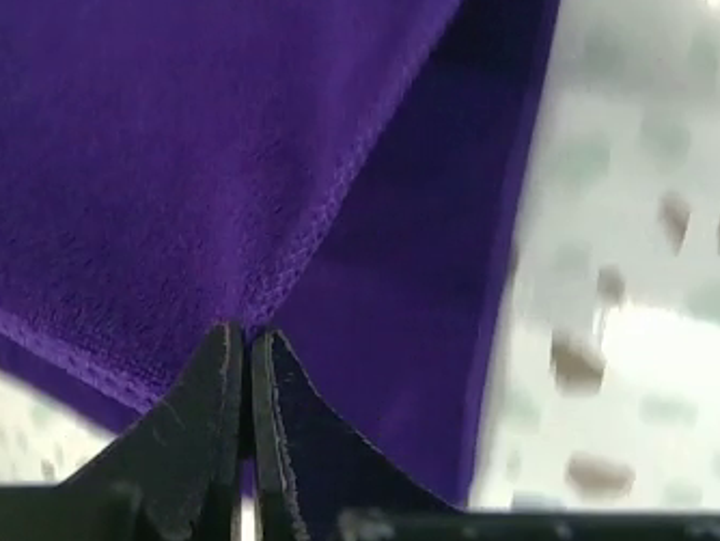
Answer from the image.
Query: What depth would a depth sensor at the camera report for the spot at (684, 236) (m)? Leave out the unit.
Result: 0.263
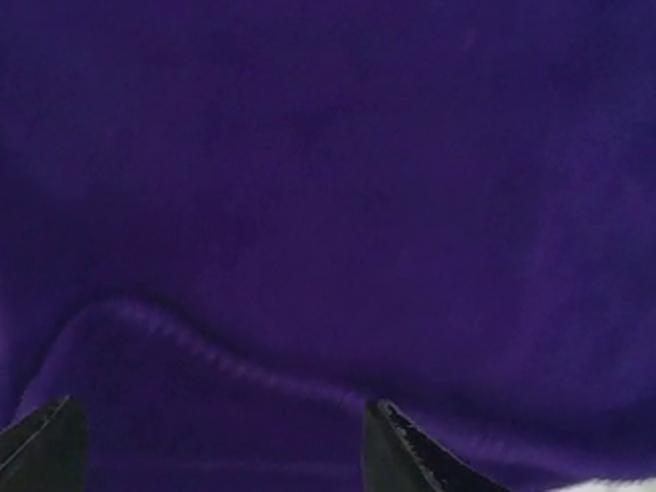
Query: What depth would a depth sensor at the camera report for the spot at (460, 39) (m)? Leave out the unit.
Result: 0.238
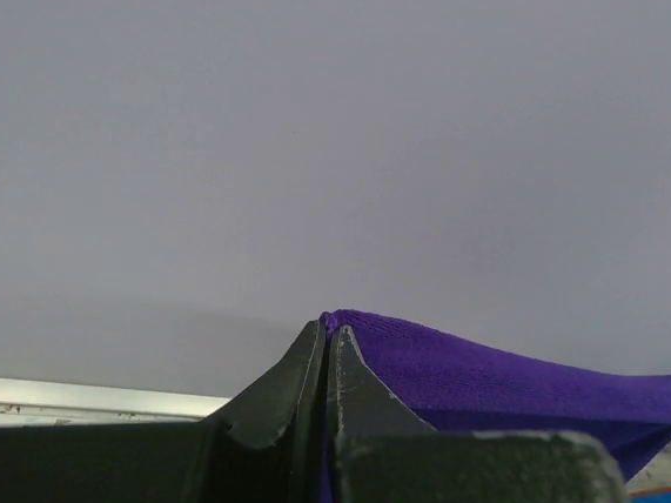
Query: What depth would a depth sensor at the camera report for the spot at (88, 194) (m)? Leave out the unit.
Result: 0.251
